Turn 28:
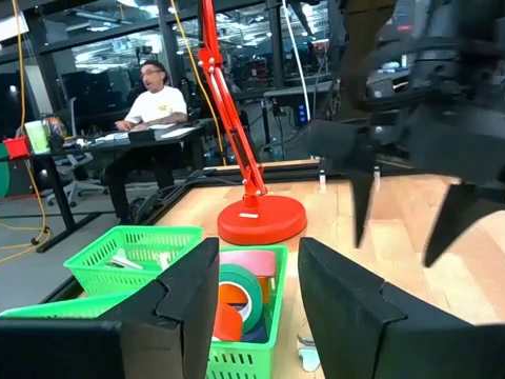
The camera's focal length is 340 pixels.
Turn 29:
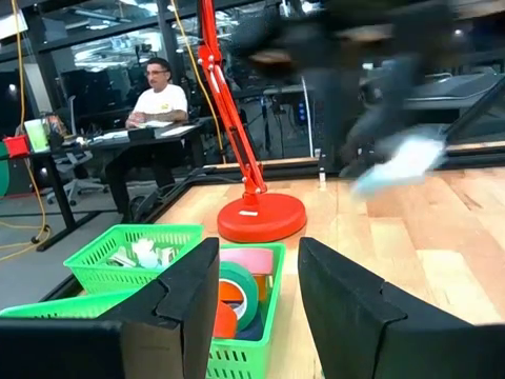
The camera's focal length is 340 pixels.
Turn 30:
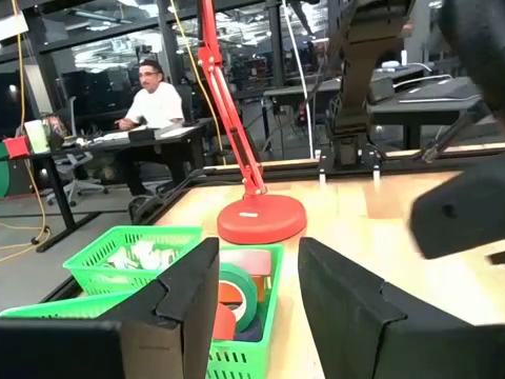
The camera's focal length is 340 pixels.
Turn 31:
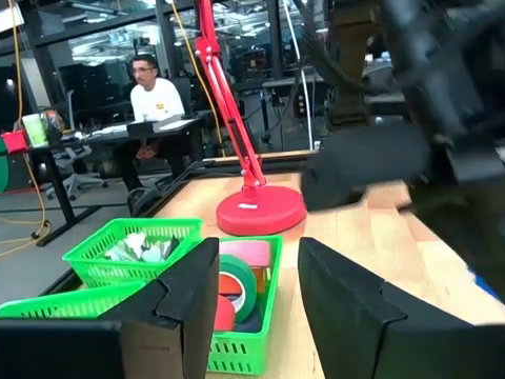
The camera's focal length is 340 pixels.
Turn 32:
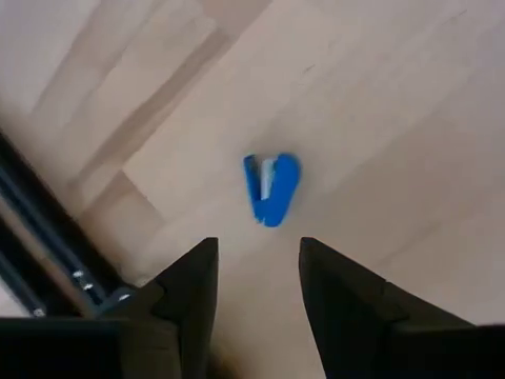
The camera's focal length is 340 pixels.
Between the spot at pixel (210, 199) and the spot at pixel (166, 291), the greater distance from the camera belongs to the spot at pixel (210, 199).
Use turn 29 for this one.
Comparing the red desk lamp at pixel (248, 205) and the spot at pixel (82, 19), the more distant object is the spot at pixel (82, 19).
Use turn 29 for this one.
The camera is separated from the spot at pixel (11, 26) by 2.95 m.
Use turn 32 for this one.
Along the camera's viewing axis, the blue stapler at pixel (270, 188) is 0.18 m out.
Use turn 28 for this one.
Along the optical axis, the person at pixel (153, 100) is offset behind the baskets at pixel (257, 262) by 2.37 m.
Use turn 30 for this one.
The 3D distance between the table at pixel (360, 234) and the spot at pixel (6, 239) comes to 3.30 m.
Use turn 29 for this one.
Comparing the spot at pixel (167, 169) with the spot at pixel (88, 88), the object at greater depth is the spot at pixel (88, 88).
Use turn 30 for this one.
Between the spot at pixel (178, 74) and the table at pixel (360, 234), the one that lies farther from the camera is the spot at pixel (178, 74).
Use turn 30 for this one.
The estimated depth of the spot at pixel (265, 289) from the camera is 0.36 m.
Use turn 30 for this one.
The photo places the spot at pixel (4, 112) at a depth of 3.38 m.
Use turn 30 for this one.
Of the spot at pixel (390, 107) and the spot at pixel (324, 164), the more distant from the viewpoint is the spot at pixel (390, 107).
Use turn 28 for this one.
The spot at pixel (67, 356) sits 0.03 m from the camera.
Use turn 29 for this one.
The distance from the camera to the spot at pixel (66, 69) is 3.51 m.
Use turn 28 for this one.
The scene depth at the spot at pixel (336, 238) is 0.51 m.
